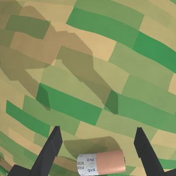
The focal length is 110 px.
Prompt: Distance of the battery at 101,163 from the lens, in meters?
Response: Depth: 0.115 m.

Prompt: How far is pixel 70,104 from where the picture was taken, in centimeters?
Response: It's 13.5 cm away.

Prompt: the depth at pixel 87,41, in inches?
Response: Estimated at 4.8 in.

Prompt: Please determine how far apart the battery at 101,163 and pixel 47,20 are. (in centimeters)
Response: Around 19.4 cm.

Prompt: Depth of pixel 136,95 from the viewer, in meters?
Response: It's roughly 0.124 m from the lens.

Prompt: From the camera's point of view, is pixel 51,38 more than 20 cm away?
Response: Nope.

